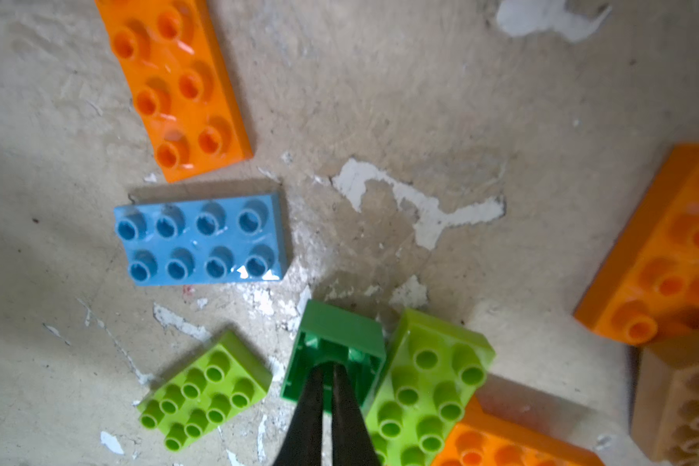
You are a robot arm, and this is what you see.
Query: If the gripper heads right from where it is now, is it moving toward the lime green brick near 223,382?
Result: No.
Query: Would the gripper be described as being to the right of the blue brick near 213,240?
Result: Yes.
Query: is the green square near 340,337 left or right of the lime green brick near 223,382 in this picture?
Result: Right.
Query: If the gripper were moved 3 cm forward, would its fingertips stop short of the lime green brick near 223,382?
Result: No.
Query: To put the blue brick near 213,240 at the lime green brick near 223,382, which way in the frame must it move? Answer with up or down.
Result: Down.
